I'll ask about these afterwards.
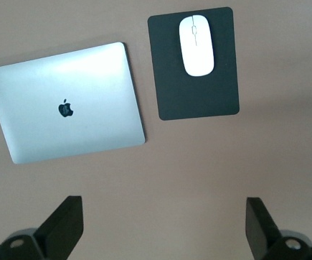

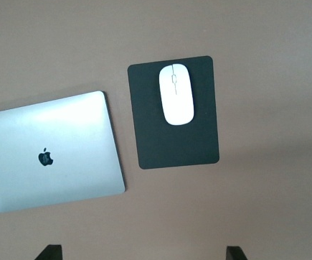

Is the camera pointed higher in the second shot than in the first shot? yes
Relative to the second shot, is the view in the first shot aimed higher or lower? lower
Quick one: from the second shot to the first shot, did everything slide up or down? up
